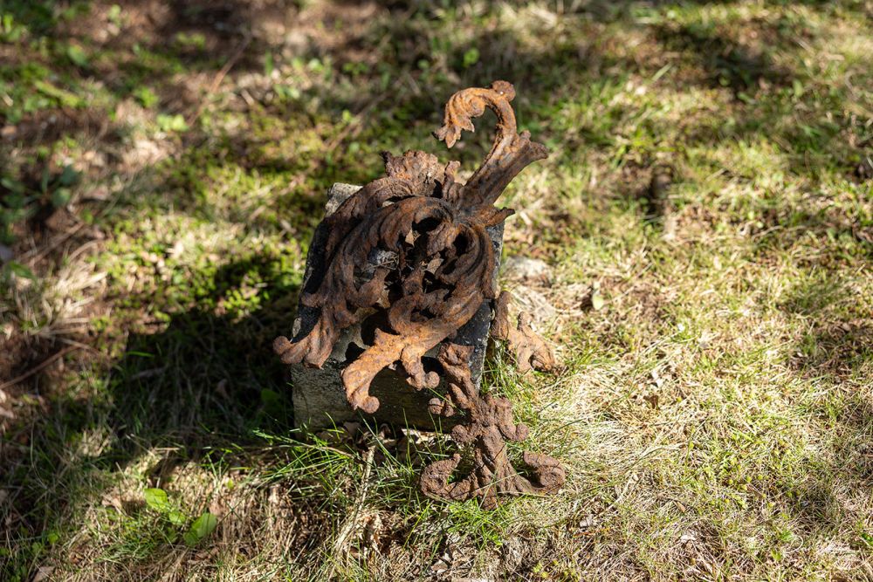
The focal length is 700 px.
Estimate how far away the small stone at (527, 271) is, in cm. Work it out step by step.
Endpoints: (503, 268), (551, 270)
Physical size ~ 21.0 cm
Size in the image = sqrt((551 - 503)**2 + (270 - 268)**2) = 48 px
Depth = focal length * physical size / size in the image = 700 * 21.0 / 48 = 306.2 cm
